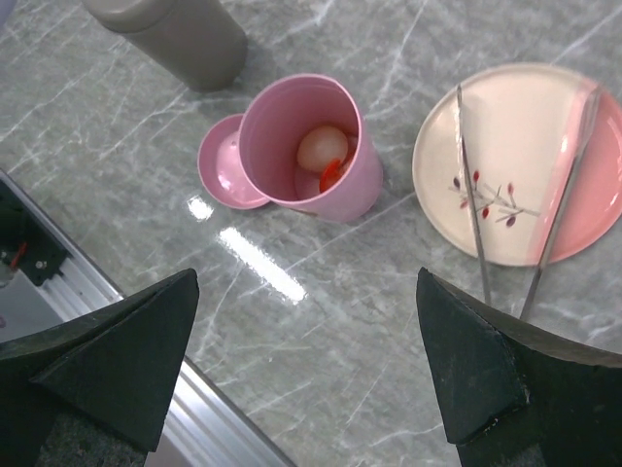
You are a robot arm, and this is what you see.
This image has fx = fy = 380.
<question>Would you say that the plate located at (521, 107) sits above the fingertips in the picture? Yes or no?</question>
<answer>yes</answer>
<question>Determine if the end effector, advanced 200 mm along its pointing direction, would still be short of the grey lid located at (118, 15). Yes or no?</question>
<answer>yes</answer>
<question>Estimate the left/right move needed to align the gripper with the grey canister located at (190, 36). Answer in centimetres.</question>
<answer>13.3 left</answer>
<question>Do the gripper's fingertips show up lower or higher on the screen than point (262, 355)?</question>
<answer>higher</answer>
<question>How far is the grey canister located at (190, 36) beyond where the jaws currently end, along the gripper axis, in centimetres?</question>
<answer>33.4</answer>
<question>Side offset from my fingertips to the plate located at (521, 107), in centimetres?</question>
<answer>21.6 right</answer>
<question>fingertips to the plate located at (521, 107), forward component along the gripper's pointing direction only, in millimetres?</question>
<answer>275</answer>
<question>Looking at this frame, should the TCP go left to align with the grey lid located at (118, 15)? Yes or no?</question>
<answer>yes</answer>
